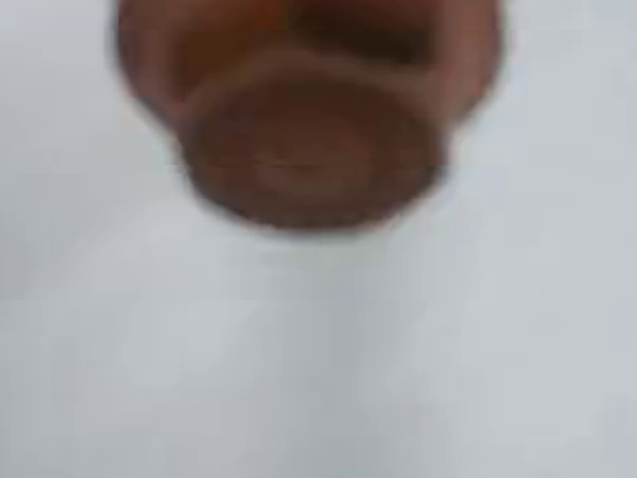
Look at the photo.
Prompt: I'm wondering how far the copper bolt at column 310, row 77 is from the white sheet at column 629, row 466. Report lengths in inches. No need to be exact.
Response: 6

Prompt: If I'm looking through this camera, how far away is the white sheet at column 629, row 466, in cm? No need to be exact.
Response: 18

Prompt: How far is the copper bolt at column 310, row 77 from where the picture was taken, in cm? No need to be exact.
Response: 6

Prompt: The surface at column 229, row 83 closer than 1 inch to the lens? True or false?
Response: false

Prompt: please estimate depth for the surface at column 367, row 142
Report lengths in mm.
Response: 67

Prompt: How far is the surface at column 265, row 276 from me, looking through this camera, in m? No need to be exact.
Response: 0.17

